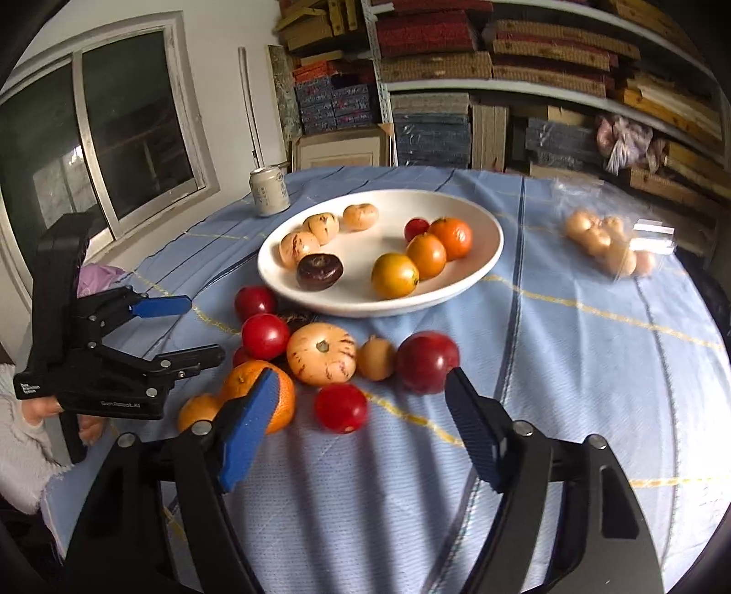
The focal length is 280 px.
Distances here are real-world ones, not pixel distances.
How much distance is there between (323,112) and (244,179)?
24.58 inches

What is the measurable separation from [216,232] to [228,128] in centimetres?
114.3

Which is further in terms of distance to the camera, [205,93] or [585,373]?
[205,93]

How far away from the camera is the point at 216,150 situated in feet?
3.896

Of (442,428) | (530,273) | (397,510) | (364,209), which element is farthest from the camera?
(364,209)

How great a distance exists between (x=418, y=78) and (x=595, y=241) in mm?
1218

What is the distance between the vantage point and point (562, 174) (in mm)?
910

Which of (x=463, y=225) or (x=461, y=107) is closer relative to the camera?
(x=463, y=225)

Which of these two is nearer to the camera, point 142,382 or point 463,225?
point 142,382

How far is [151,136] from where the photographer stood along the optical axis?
3.079 ft

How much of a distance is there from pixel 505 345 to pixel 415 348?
79mm

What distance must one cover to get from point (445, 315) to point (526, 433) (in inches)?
6.27

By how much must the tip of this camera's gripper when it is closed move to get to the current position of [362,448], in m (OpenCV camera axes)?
(-0.001, 0.048, 0.017)

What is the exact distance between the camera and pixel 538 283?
23.4 centimetres

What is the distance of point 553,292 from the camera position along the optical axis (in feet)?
0.723

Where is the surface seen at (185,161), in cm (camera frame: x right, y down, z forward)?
(-93.9, -74.8, 115.2)

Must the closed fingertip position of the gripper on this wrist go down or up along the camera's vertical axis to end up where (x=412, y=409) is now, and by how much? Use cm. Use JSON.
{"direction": "down", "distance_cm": 2.9}

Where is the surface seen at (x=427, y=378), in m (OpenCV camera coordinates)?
(0.037, 0.043, 0.151)

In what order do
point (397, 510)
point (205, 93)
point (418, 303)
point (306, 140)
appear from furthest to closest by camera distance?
point (306, 140) → point (205, 93) → point (418, 303) → point (397, 510)

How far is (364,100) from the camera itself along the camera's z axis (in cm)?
125.0

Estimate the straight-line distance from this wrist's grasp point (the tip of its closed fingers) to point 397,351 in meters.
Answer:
0.049

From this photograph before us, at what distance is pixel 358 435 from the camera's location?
153mm

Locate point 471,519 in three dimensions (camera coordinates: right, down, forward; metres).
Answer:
(0.055, 0.109, 0.100)

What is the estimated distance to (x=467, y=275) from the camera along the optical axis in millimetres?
219

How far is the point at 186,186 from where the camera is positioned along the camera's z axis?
1.202 meters

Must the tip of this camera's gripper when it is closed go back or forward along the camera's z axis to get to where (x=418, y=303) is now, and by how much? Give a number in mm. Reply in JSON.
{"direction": "forward", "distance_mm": 59}

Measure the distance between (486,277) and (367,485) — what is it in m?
0.207
